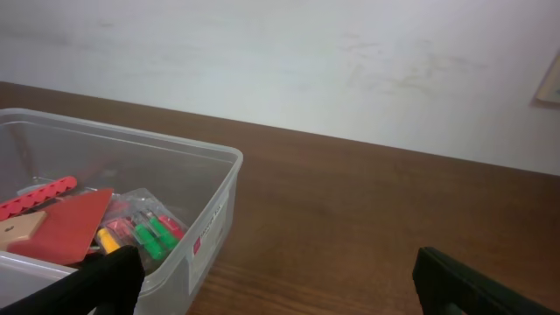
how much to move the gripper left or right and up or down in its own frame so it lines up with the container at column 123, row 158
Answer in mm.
Left 191 mm, down 76 mm.
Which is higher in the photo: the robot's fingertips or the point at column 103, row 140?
The point at column 103, row 140.
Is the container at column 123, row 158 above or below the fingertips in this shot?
Above.
